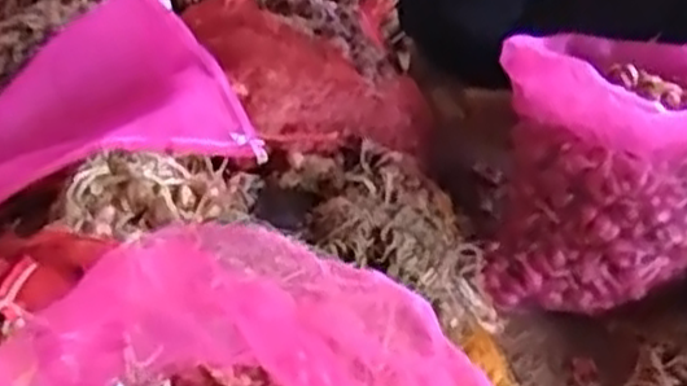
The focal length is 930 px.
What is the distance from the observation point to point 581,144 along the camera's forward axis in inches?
52.01

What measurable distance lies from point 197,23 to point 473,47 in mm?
581

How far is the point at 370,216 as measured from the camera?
1.30m

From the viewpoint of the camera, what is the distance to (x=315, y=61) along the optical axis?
1.51 m

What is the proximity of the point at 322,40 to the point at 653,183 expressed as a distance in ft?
1.94

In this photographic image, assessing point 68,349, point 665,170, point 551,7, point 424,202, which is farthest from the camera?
point 551,7

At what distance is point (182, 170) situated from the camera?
1.26 m

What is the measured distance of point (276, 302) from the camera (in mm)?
552

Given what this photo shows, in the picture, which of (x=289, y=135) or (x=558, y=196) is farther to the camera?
(x=289, y=135)

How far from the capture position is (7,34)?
1.59 metres

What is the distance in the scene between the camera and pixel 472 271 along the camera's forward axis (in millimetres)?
1322

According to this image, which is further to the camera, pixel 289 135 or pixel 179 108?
pixel 289 135

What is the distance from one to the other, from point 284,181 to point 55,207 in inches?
15.14

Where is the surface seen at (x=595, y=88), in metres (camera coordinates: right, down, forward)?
(0.349, -0.144, 1.282)

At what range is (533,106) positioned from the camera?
1357mm

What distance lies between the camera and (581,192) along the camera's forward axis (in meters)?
1.27

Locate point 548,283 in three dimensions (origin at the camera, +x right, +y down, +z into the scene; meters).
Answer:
(0.285, 0.125, 1.286)

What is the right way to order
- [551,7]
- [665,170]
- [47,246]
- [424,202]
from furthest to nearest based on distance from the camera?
1. [551,7]
2. [424,202]
3. [665,170]
4. [47,246]

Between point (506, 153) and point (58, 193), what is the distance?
0.79 meters

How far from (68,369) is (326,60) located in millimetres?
1012

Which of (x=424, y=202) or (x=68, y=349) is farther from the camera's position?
(x=424, y=202)

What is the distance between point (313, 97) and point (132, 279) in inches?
38.06

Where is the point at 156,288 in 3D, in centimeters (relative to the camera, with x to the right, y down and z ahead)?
(-11.3, 5.8, 56.5)
